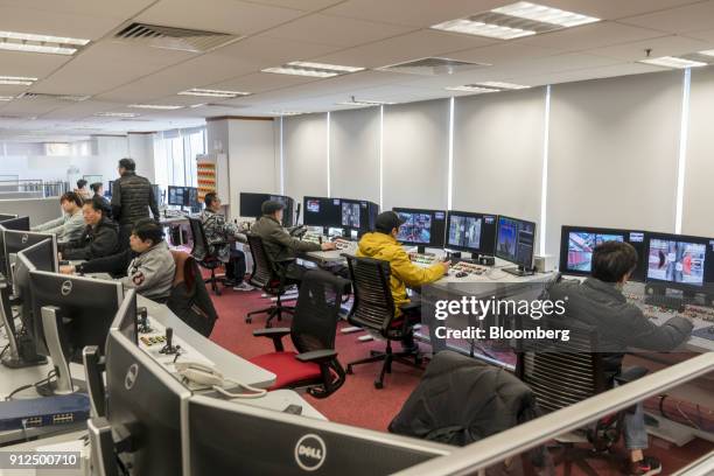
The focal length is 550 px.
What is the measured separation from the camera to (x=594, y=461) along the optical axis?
3006 mm

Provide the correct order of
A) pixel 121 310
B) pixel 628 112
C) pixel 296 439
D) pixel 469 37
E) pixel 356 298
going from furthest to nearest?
pixel 628 112 → pixel 356 298 → pixel 469 37 → pixel 121 310 → pixel 296 439

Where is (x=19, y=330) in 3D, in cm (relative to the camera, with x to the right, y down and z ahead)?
(-165, 45, 271)

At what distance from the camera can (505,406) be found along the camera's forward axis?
169 cm

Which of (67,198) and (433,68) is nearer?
(433,68)

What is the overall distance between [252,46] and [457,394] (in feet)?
8.97

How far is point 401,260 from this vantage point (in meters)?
4.21

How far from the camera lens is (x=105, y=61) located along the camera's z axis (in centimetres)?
415

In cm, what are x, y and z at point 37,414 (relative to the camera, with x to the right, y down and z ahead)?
(-107, 59, 186)

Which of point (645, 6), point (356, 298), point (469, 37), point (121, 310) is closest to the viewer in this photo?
point (121, 310)

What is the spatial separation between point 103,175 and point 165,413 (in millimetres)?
15644

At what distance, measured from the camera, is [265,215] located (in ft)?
19.4

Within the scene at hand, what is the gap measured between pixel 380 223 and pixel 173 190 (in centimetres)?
733

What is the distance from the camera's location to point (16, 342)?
2.57 meters

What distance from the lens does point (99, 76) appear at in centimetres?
489

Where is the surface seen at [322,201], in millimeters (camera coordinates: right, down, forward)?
(-425, -453, 6832)

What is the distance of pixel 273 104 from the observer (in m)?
7.59

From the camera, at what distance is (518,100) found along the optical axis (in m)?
6.12

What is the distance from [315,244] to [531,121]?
2683mm

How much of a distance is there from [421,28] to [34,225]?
18.0ft

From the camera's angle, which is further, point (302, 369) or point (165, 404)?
point (302, 369)

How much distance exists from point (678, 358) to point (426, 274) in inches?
70.4

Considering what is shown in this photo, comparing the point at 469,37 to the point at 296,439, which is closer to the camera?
the point at 296,439
